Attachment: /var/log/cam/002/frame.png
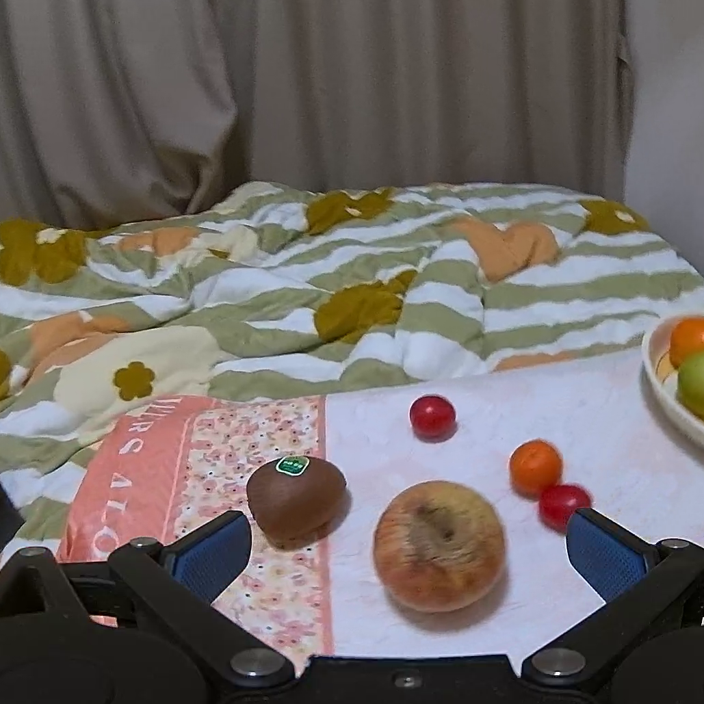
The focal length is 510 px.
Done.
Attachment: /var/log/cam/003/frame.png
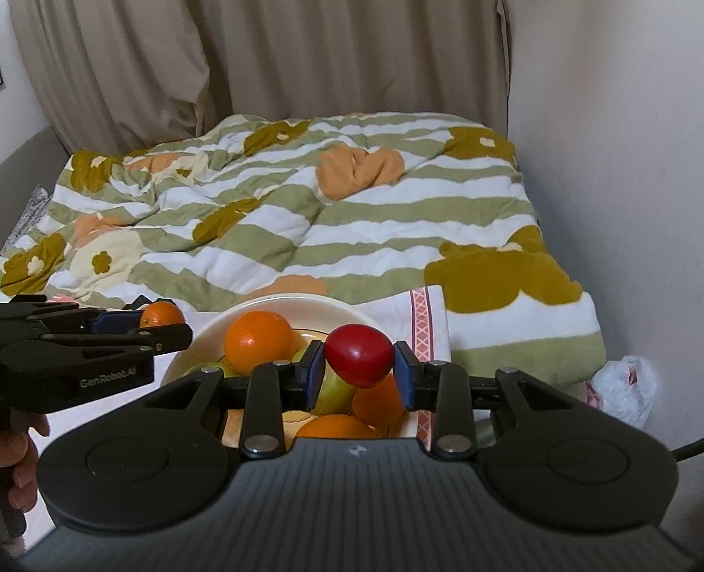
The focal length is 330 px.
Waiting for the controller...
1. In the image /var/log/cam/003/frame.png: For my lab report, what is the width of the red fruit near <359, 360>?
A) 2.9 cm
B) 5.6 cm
A
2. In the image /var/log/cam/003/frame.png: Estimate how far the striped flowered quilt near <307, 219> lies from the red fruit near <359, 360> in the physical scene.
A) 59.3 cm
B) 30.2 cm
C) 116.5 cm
A
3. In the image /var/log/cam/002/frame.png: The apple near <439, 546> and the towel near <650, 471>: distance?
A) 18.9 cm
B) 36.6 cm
A
